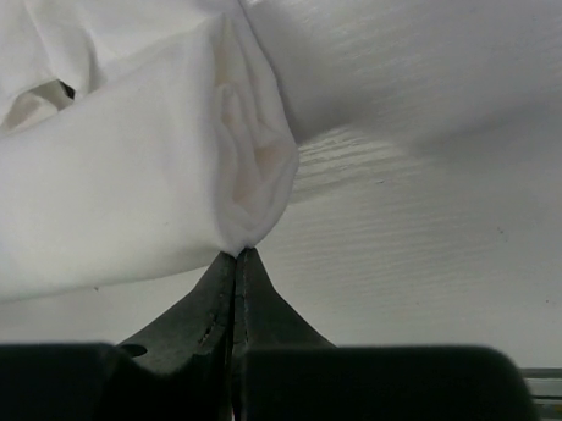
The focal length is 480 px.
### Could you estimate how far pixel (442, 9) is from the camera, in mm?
The estimated depth of pixel (442, 9) from the camera is 146 millimetres.

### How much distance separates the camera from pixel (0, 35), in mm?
Pixel (0, 35) lies at roughly 196 millimetres from the camera.

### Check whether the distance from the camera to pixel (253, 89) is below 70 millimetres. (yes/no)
no

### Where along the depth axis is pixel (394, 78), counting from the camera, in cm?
In this image, the depth of pixel (394, 78) is roughly 16.2 centimetres.

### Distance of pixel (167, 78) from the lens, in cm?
The distance from the camera to pixel (167, 78) is 15.0 centimetres.

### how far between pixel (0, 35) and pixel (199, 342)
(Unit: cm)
The segment joining pixel (0, 35) and pixel (199, 342) has a length of 18.5 centimetres.

